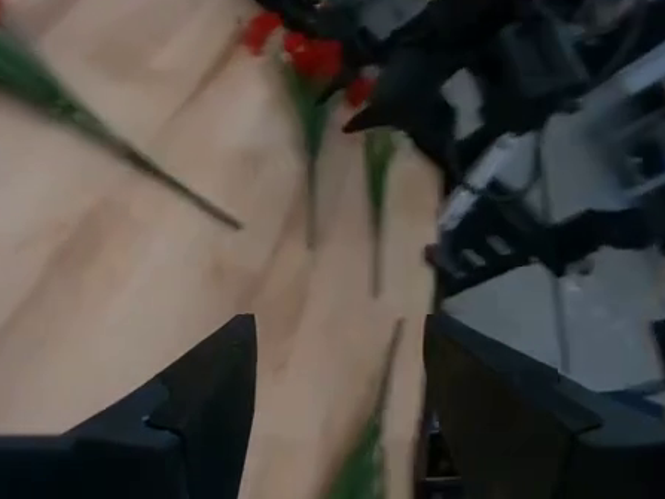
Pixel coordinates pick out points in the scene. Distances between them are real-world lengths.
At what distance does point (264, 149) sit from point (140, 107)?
0.125 metres

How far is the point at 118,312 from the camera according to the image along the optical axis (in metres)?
0.311

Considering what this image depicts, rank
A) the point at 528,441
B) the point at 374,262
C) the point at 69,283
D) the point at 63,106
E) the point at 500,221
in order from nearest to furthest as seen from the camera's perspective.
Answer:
the point at 528,441, the point at 69,283, the point at 63,106, the point at 374,262, the point at 500,221

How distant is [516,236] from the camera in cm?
78.0

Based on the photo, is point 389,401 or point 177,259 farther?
point 389,401

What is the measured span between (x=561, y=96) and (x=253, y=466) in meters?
0.349

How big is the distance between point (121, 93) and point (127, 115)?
0.074ft

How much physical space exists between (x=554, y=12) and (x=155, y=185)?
330 mm

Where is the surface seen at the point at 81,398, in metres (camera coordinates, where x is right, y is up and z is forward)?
(-0.149, -0.088, 0.273)

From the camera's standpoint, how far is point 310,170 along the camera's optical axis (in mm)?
514

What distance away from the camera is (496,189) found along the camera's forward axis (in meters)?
0.771

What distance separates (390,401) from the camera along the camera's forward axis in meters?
0.442

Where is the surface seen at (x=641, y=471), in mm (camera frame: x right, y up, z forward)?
(31, -22, 50)

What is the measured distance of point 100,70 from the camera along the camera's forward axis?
0.389 meters

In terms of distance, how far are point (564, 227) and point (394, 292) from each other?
0.423m

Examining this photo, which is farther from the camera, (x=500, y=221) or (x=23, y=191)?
(x=500, y=221)

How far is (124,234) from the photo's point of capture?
338 millimetres

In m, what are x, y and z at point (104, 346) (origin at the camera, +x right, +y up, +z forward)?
(-0.145, -0.061, 0.295)

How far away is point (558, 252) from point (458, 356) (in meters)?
0.791

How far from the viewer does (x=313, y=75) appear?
57.1 centimetres

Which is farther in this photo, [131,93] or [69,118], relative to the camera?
[131,93]

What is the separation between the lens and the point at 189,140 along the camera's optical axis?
0.420 metres

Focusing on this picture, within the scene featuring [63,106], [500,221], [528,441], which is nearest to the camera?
[528,441]
